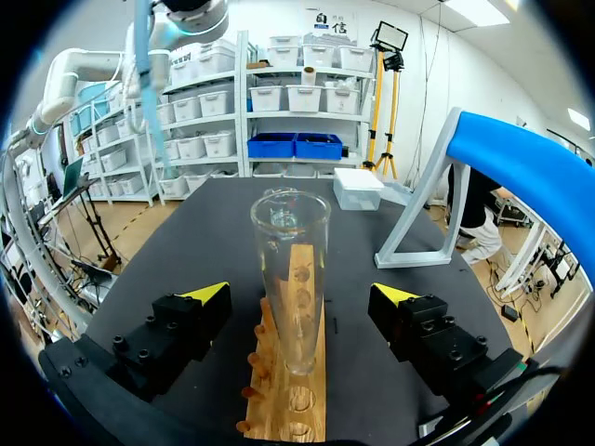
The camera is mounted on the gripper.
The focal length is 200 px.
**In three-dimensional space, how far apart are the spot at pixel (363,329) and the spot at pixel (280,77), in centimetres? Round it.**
219 cm

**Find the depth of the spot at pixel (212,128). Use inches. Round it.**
78 in

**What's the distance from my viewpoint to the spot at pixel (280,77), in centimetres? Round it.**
167 cm

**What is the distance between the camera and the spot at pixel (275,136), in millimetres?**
2058 mm

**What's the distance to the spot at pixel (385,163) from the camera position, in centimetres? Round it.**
178 cm

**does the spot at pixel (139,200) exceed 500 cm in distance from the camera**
nope

